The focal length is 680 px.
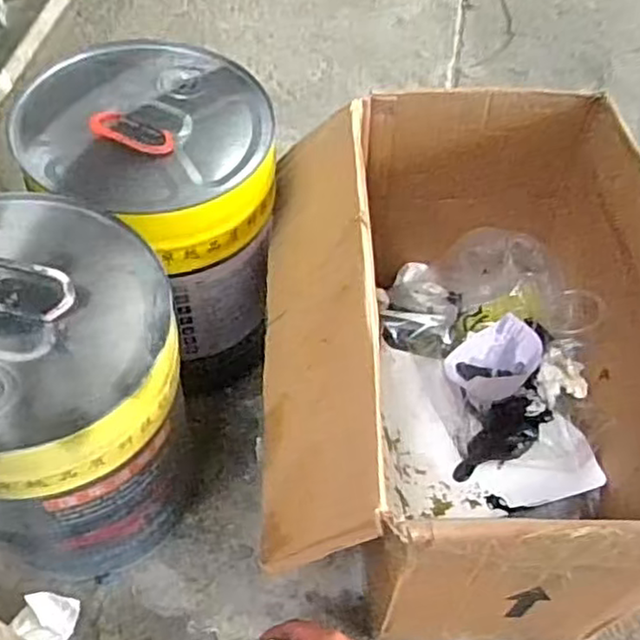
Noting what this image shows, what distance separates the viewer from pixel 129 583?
2.546 feet

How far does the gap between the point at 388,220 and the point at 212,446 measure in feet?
1.327

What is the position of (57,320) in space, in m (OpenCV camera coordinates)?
(-0.220, 0.005, 0.588)

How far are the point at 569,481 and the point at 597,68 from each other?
100.3 cm

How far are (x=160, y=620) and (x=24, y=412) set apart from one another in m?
0.358

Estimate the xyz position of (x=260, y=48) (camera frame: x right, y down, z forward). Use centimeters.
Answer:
(-11.4, -51.7, 144.8)

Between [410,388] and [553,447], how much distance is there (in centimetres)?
18.8

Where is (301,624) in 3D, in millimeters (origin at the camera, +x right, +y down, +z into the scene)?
(-16, 260, 545)

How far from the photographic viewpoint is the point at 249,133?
753 mm

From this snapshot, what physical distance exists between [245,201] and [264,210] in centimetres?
4.6

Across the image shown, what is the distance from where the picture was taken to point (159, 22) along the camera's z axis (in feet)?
4.847

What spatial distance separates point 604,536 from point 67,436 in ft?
1.379

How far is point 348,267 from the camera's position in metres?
0.669

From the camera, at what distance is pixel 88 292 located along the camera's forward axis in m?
0.609

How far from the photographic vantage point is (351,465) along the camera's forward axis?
0.547 m

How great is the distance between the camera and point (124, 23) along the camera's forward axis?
4.787 feet

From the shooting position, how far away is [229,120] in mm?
765

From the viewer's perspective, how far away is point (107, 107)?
0.764 metres
